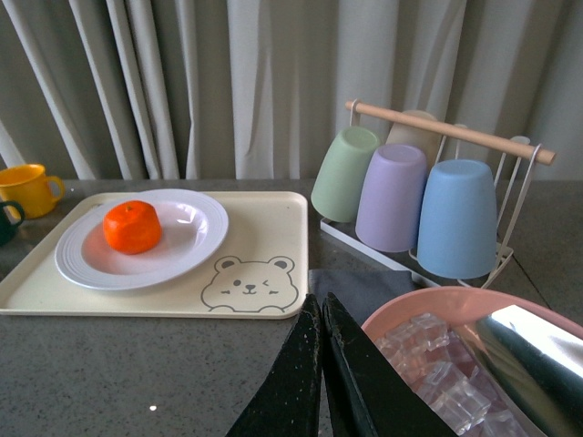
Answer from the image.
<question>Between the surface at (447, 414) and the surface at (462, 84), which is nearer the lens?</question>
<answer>the surface at (447, 414)</answer>
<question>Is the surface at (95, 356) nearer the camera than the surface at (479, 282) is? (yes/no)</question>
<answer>yes</answer>
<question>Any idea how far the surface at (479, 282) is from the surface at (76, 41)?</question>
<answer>68.9 cm</answer>
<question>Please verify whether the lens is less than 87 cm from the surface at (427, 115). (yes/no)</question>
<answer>yes</answer>
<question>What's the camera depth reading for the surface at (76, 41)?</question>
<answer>57.7 cm</answer>
